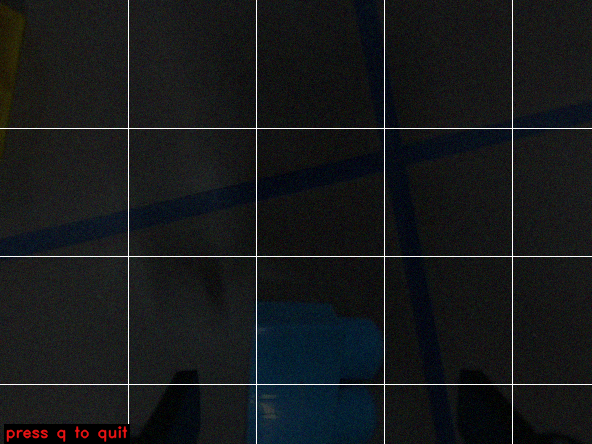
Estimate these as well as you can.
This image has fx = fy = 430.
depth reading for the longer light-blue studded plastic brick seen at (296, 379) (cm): 16.7
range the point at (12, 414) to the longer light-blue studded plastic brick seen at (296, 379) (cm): 13.1
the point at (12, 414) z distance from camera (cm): 18.9
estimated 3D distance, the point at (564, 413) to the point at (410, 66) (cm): 18.9
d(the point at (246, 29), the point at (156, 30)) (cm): 3.6
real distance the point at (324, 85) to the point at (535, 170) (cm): 10.5
